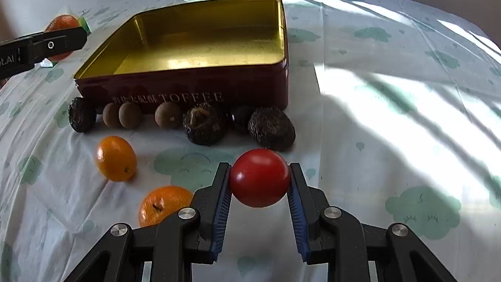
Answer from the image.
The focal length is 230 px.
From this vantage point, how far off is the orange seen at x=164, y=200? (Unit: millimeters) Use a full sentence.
Measured from the camera, the orange seen at x=164, y=200 is 118 mm away.
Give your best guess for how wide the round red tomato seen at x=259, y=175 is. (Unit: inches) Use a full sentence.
A gripper closing on the round red tomato seen at x=259, y=175 needs an opening of about 1.1 in.
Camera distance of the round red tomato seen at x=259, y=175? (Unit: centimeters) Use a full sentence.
The estimated depth of the round red tomato seen at x=259, y=175 from the camera is 10.0 cm.
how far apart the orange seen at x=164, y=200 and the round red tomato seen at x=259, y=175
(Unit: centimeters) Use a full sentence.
The distance of the orange seen at x=164, y=200 from the round red tomato seen at x=259, y=175 is about 6.3 cm.
